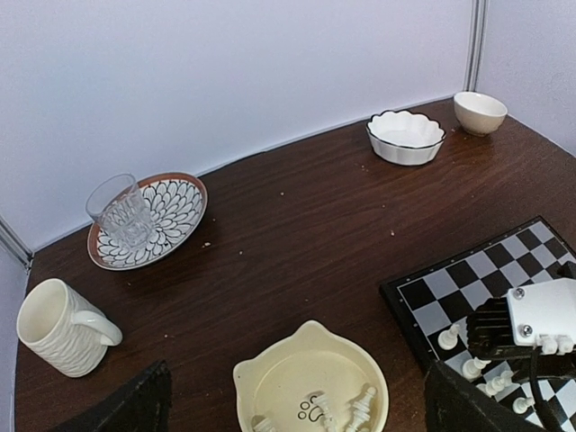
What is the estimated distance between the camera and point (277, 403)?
245 mm

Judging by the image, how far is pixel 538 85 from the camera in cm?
52.1

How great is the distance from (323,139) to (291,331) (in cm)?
38.5

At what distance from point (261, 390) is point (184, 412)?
0.087 metres

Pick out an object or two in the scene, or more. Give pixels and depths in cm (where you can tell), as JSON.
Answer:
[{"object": "scalloped white bowl", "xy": [405, 137], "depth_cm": 52.8}, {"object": "glass", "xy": [121, 211]}, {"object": "ribbed mug", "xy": [56, 326]}, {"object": "small bowl", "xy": [479, 112]}, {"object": "cream cat-shaped bowl", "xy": [270, 371], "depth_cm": 26.7}, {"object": "patterned plate", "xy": [175, 211], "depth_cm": 45.5}]

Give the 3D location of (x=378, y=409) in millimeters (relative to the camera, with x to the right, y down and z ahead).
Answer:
(68, 153, 214)

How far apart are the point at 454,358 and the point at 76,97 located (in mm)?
614

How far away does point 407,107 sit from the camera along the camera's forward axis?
67.2cm

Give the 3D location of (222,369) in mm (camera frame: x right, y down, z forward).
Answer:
(-76, 150, 283)

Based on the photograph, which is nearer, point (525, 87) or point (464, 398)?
point (464, 398)

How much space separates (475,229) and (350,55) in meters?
0.406

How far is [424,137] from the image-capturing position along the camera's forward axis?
517 millimetres

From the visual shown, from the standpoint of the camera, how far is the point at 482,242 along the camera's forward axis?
0.334m

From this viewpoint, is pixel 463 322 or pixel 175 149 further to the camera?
pixel 175 149

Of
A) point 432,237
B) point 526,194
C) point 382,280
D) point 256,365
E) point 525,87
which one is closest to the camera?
point 256,365

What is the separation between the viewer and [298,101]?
554 millimetres

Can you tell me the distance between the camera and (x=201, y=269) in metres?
0.380

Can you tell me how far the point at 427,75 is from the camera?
64.2 centimetres
